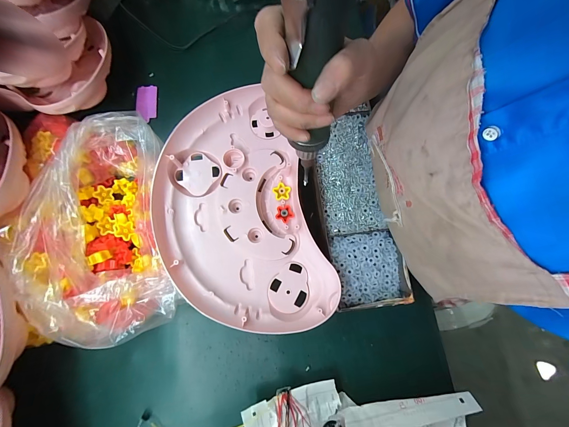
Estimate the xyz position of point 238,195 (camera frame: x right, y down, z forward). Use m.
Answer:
(-0.065, -0.026, 0.370)

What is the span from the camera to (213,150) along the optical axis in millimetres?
387

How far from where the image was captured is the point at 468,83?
183 mm

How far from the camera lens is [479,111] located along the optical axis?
0.179 m

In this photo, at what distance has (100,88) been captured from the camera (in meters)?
0.374

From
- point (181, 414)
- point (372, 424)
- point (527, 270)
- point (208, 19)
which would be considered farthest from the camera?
point (208, 19)

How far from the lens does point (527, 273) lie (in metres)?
0.180

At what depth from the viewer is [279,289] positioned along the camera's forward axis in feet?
1.138

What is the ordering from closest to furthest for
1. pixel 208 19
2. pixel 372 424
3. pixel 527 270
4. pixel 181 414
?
pixel 527 270 < pixel 372 424 < pixel 181 414 < pixel 208 19

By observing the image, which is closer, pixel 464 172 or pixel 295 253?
pixel 464 172

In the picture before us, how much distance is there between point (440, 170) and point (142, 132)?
373 mm

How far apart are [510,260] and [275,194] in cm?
27.2

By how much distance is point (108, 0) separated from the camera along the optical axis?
47.2cm

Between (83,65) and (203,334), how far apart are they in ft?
1.544

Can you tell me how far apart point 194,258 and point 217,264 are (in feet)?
0.105

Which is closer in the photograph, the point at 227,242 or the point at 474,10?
the point at 474,10

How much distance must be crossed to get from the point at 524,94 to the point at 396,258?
0.801 ft

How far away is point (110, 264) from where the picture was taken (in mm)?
359

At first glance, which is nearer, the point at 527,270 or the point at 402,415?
the point at 527,270

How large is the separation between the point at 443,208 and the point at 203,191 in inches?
11.73

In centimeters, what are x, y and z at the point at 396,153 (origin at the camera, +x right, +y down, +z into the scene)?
(10.6, -5.7, 24.5)

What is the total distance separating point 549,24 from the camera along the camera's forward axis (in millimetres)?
158

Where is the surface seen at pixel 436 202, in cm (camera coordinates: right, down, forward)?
(12.6, -0.9, 21.5)
